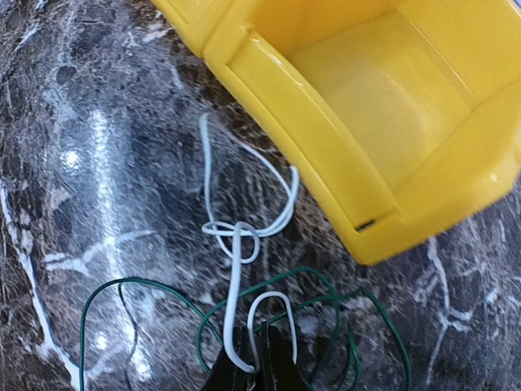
In the gripper's camera frame, the direction toward the yellow bin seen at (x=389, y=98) is up.
For the fingertips to be even with the yellow bin, the arm must advance 10.0 centimetres.
The left-right offset of the yellow bin with respect to the end effector is 8.3 centimetres right.
